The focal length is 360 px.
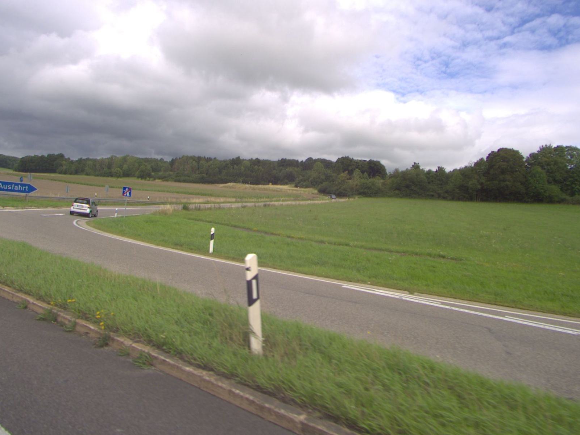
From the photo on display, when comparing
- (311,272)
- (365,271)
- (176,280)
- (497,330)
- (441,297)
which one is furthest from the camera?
(365,271)

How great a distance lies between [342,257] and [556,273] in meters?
9.28

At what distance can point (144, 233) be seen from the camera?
65.9ft

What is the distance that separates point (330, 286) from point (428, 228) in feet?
101

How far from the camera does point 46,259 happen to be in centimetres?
665

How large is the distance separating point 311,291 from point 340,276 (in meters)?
3.26

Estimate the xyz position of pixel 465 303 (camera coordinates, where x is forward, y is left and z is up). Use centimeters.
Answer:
(961, -465, -220)

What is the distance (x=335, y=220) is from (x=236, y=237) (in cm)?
2262

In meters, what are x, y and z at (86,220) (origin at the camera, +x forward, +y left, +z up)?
(26.91, 15.61, -0.21)

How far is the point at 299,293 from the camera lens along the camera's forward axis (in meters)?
8.06

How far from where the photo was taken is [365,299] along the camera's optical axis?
8.36m

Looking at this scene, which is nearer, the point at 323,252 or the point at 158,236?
the point at 323,252

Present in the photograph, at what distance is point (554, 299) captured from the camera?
10.7 meters

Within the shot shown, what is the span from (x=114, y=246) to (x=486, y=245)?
23.1 m

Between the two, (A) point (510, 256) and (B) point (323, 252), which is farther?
(A) point (510, 256)

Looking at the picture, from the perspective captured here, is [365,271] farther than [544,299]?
Yes

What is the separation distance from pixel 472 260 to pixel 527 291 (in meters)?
5.68

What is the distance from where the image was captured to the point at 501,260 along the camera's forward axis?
18.5 metres

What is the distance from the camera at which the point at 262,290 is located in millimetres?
7906

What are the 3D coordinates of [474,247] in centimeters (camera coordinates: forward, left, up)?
(2363, -1196, -185)

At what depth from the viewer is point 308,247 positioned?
1734 centimetres

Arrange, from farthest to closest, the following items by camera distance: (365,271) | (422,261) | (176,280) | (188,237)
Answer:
(188,237)
(422,261)
(365,271)
(176,280)

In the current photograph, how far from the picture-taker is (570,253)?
22.6 m
